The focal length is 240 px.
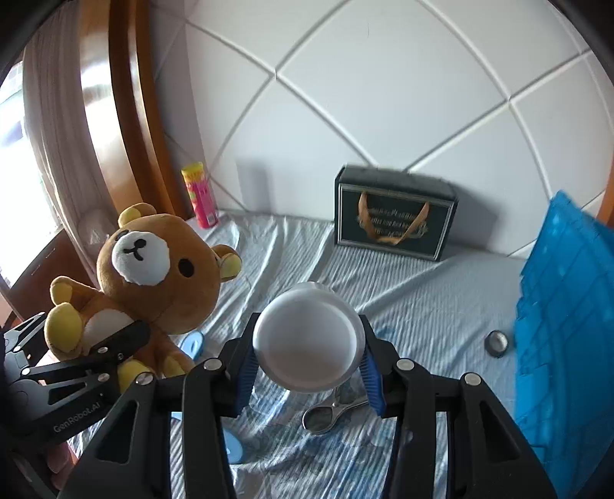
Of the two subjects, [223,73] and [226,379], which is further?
[223,73]

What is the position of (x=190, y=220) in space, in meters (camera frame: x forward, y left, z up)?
(0.768, 0.415, 0.138)

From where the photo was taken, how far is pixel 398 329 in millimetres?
403

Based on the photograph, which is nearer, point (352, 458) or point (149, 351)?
point (149, 351)

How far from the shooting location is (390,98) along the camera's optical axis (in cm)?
43.0

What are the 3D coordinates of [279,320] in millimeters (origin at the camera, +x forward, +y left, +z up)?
(93, 11, -25)

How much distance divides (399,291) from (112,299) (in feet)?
1.566

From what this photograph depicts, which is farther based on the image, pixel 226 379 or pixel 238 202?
pixel 238 202

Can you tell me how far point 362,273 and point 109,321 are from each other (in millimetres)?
480

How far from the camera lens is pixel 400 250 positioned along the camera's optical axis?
1.772ft

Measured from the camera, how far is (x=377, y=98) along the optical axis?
44.0cm

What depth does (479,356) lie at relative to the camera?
32.7 centimetres

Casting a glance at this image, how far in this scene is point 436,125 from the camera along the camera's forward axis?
0.429 m

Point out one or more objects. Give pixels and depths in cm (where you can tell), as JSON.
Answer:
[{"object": "small dark tape roll", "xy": [496, 342], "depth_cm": 32.5}, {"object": "white paper cup", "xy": [309, 342], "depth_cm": 9.2}, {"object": "blue crate", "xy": [568, 307]}, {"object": "light striped tablecloth", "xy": [422, 299], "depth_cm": 44.7}, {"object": "pink tube", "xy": [200, 196], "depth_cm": 64.3}, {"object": "dark gift bag", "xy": [395, 219], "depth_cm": 48.9}]

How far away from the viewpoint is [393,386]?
6.7 centimetres

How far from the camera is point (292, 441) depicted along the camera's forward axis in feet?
0.876

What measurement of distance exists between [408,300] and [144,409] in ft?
1.578

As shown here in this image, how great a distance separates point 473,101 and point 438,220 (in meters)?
0.315
